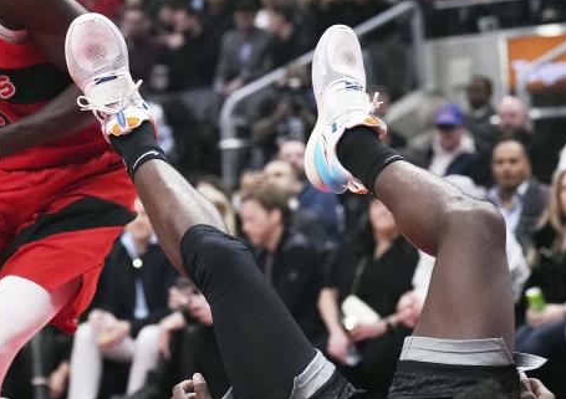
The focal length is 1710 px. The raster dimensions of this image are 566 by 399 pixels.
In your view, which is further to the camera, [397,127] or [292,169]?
[397,127]

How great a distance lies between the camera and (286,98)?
11.3 m

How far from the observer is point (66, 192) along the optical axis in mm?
4257

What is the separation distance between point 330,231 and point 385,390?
1641 millimetres

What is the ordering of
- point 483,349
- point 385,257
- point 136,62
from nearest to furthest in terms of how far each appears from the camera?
point 483,349, point 385,257, point 136,62

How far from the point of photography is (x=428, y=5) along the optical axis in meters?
11.3

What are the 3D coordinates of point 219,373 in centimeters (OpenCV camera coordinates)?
(-33, 90, 887)

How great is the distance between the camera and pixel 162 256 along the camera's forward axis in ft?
30.6

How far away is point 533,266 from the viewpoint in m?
8.52

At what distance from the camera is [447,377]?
3.16m

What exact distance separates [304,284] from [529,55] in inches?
111

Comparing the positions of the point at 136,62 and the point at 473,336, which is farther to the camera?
the point at 136,62

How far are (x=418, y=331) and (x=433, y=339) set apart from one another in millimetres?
64

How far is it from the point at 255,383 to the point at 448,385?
35cm

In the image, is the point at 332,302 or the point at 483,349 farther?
the point at 332,302

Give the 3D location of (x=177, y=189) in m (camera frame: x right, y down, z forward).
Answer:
(-0.22, -0.02, 3.62)

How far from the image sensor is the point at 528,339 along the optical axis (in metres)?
8.26

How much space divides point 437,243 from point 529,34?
25.2 feet

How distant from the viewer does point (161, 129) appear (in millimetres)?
11869

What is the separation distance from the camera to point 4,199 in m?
4.18

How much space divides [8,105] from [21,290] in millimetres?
535

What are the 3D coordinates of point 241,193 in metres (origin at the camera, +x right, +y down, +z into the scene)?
(-0.22, -0.03, 9.17)

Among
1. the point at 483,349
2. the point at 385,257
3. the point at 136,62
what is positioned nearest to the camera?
the point at 483,349
